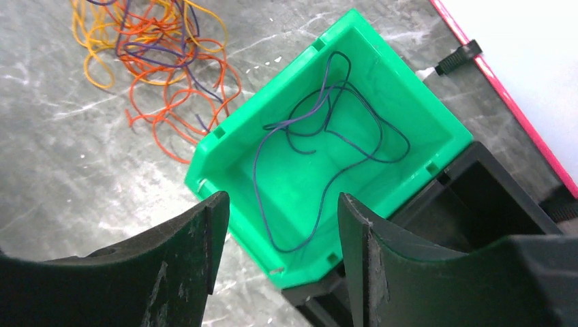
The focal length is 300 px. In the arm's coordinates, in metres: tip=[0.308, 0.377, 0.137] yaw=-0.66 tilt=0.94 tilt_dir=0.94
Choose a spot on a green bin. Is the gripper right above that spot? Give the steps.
Green bin: pixel (416, 95)
Going straight down, the gripper lands at: (292, 191)
Error right in the picture ≈ 0.085 m
Error up in the picture ≈ 0.066 m
Picture right, in the arm's axes = (cos(yaw), sin(yaw)) = (cos(-0.66), sin(-0.66)) = (0.790, -0.613)
Picture up, in the arm's axes = (-sin(yaw), cos(yaw)) = (0.613, 0.790)
Move = error right × picture right + error up × picture up = 0.085 × (0.790, -0.613) + 0.066 × (0.613, 0.790) = (0.108, 0.000) m
Goal = tip + move = (0.308, 0.377) + (0.108, 0.000) = (0.416, 0.377) m
Distance to move = √(0.108² + 0.000²) = 0.108 m
Lined up (within 0.02 m)? 0.108 ≥ 0.02, so no
